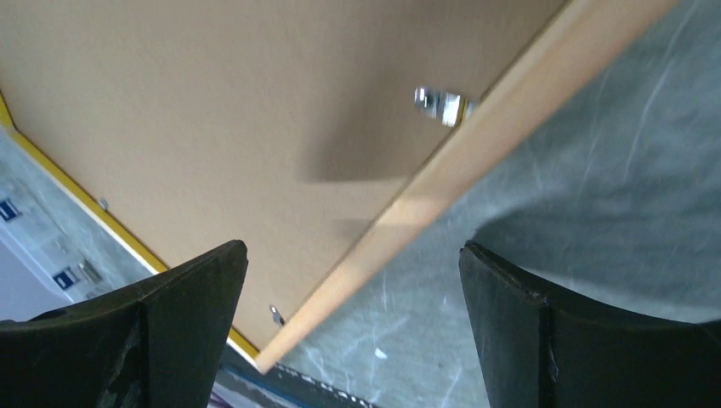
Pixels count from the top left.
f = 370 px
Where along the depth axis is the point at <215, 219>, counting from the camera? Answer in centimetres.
23.5cm.
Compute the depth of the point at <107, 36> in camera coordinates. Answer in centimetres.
19.0cm.
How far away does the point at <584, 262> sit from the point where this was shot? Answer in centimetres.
12.8cm.
